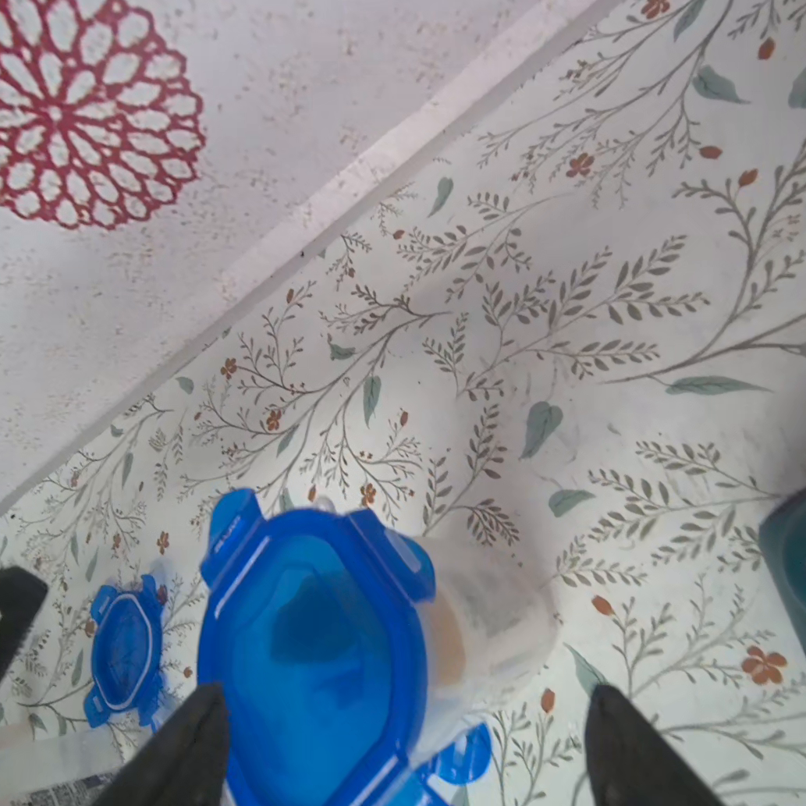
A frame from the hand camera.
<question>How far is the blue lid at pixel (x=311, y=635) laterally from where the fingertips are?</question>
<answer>Approximately 1.2 inches to the left.</answer>
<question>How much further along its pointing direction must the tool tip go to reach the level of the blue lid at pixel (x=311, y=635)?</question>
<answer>2.0 inches in the pointing direction.</answer>
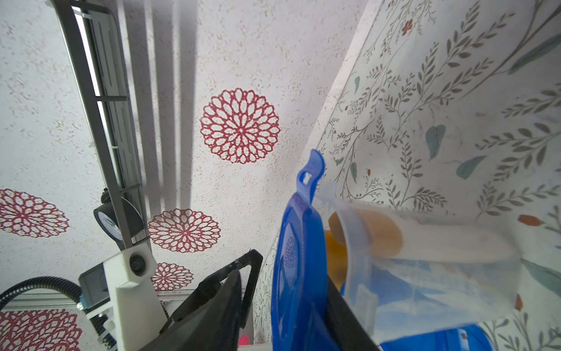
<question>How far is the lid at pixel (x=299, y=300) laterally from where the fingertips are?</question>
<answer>Approximately 0.3 inches to the right.</answer>
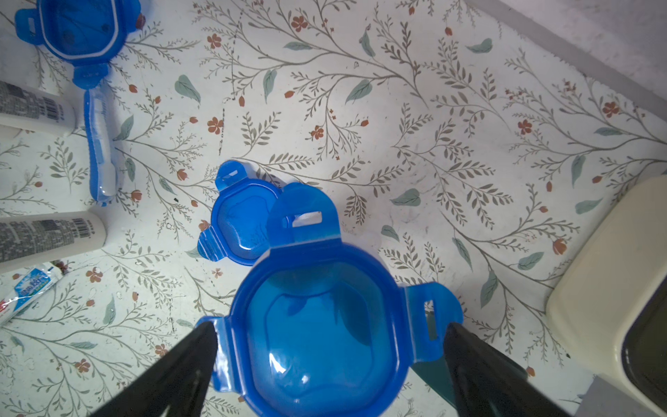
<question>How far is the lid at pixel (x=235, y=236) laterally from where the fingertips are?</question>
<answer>Approximately 4.1 inches to the left.</answer>
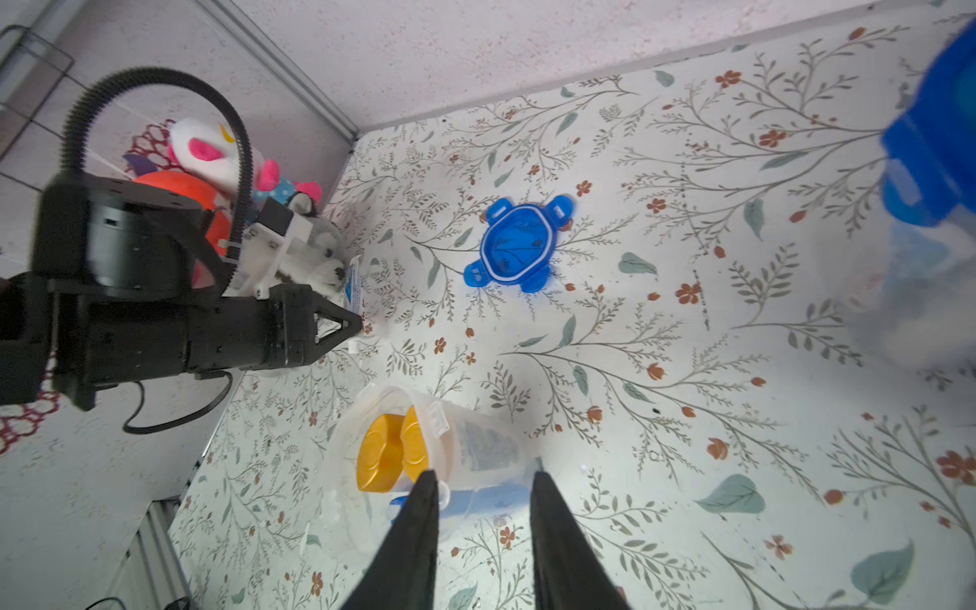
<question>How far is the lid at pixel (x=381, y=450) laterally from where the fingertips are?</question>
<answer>Approximately 2.4 inches to the left.</answer>
